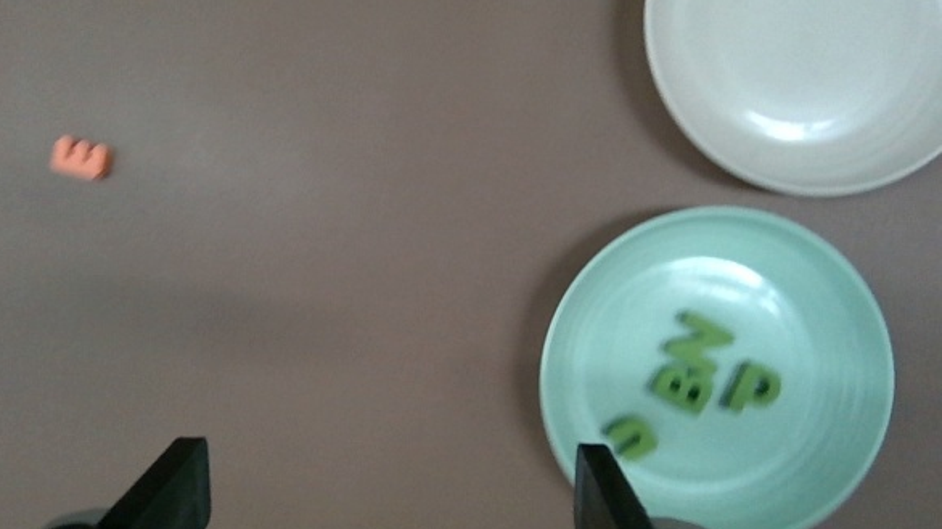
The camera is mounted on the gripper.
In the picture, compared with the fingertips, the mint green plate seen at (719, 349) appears higher.
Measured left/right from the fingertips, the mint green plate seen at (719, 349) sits 0.18 m right.
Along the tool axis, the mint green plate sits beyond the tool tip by 0.21 m.
